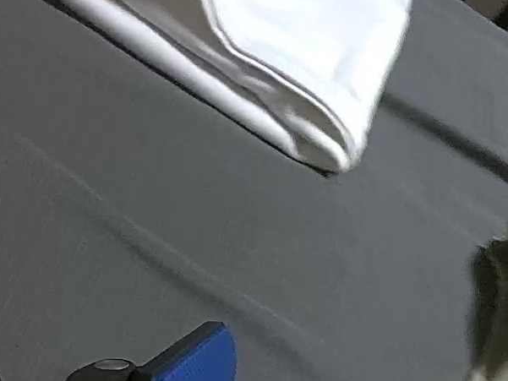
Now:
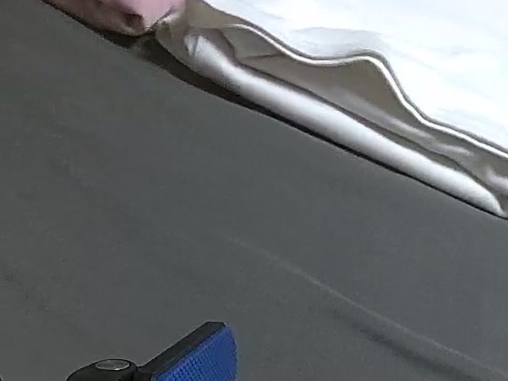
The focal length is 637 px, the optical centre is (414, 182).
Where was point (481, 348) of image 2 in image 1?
[248, 281]
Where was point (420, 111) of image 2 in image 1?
[229, 39]
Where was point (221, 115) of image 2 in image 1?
[35, 14]
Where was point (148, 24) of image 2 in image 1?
out of view
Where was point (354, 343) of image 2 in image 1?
[118, 255]
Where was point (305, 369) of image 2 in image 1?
[63, 273]
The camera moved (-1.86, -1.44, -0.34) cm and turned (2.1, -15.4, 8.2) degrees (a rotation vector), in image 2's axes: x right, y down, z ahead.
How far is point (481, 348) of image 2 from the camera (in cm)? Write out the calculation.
Match in image 1: (248, 281)
Lens distortion: too large to triangulate
Estimated depth ≈ 24.1 cm
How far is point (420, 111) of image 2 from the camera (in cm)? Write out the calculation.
Match in image 1: (229, 39)
Lens distortion: too large to triangulate
Estimated depth ≈ 29.6 cm
